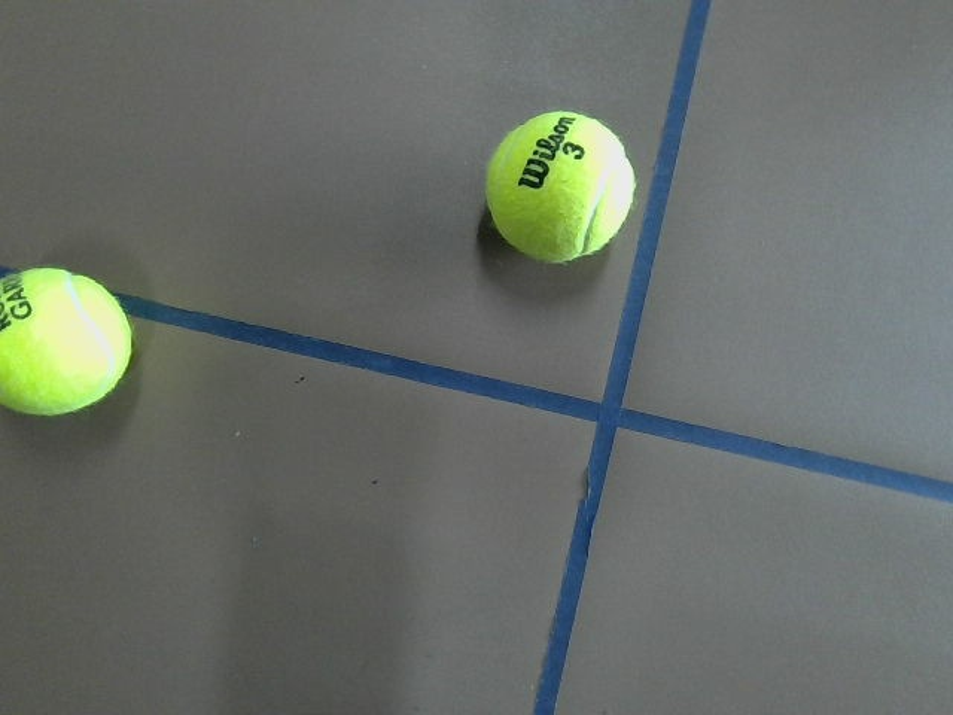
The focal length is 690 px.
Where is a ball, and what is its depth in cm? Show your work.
Location: (64, 328)
Endpoints: (65, 271), (65, 411)
Apparent span = 411 - 271 = 140 px
Physical span ≈ 6.3 cm
Distance = focal length · physical span / apparent span = 690 · 6.3 / 140 = 31.1 cm
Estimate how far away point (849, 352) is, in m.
0.358
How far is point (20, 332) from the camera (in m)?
0.294
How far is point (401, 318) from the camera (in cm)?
35.8
